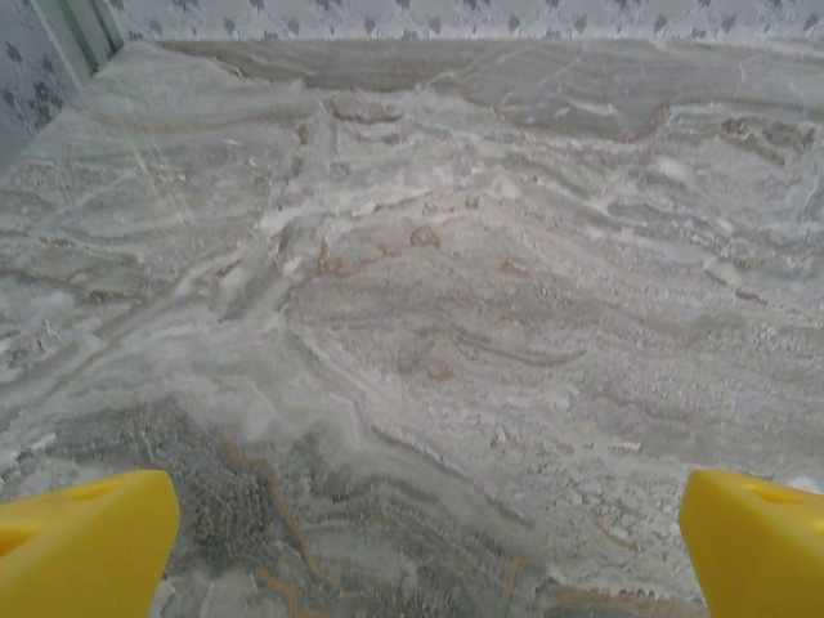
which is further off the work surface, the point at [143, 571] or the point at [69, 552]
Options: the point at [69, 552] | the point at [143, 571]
the point at [69, 552]
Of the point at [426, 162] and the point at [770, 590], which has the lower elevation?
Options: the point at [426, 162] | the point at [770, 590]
the point at [426, 162]
